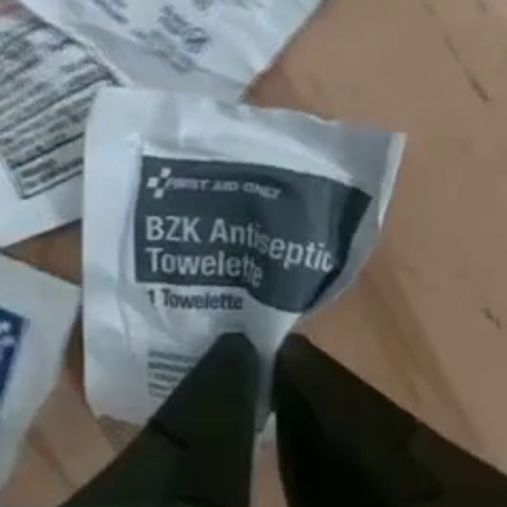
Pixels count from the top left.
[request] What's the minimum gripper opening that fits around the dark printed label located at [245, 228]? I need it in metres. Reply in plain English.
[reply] A grasp on the dark printed label located at [245, 228] requires a jaw opening of about 0.02 metres.
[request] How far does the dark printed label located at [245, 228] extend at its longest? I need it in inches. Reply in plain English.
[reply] Based on the photo, the length of the dark printed label located at [245, 228] is estimated at 1 inch.
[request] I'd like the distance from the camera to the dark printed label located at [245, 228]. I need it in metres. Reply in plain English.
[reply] From the viewpoint of this photo, the dark printed label located at [245, 228] is 0.10 metres away.
